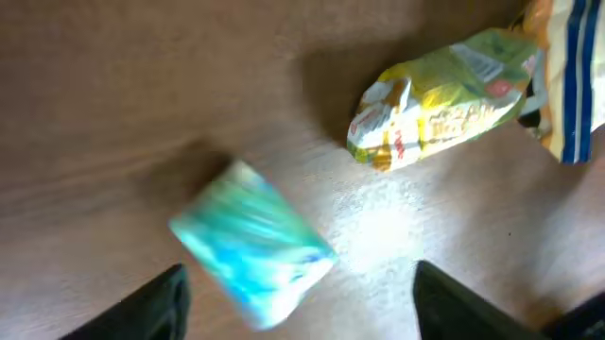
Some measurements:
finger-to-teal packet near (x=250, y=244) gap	2.3in.
